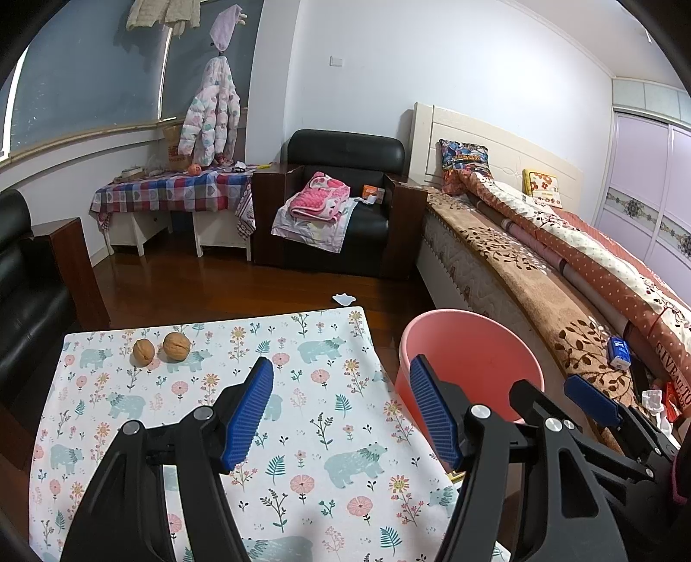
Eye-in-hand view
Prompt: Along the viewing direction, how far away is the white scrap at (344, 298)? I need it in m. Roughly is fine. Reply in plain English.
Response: The white scrap at (344, 298) sits 1.3 m from the camera.

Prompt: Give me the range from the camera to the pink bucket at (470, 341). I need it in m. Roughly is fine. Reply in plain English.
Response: The distance between the camera and the pink bucket at (470, 341) comes out to 0.4 m.

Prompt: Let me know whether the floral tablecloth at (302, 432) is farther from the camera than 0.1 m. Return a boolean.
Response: true

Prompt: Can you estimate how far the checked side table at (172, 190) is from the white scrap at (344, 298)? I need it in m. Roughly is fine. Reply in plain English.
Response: The segment joining the white scrap at (344, 298) and the checked side table at (172, 190) has a length of 1.2 m.

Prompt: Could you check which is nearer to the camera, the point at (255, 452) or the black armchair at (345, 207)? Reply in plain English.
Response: Looking at the point at (255, 452) and the black armchair at (345, 207), what sits nearer the lens is the point at (255, 452).

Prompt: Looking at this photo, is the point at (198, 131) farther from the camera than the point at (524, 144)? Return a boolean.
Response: false

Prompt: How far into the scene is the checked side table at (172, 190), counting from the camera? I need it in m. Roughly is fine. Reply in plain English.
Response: The range from the camera to the checked side table at (172, 190) is 1.2 m.

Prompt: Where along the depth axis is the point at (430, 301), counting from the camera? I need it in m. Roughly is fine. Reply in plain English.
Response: The point at (430, 301) appears at a camera distance of 1.4 m.

